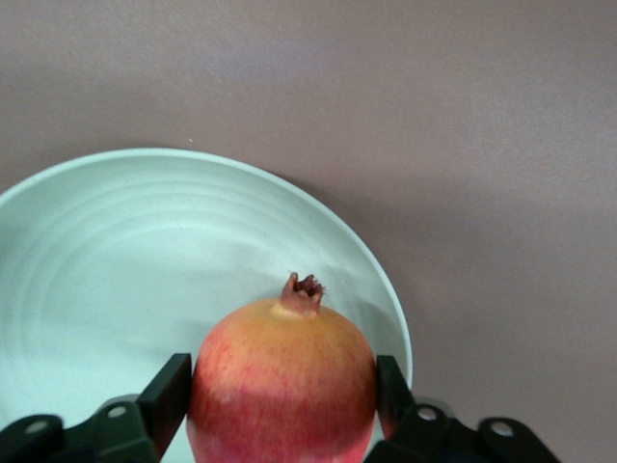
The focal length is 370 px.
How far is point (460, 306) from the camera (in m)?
0.205
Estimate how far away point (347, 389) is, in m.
0.127
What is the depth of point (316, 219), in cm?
17.6
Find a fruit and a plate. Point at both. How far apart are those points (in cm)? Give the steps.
Fruit: pixel (283, 393), depth ≈ 12.0 cm
Plate: pixel (131, 248), depth ≈ 18.2 cm
Gap across the image ≈ 9.1 cm
Depth gap = 18.2 - 12.0 = 6.2 cm
Total distance = √(gap across the image² + depth gap²) = √(9.1² + 6.2²) = 11.0 cm
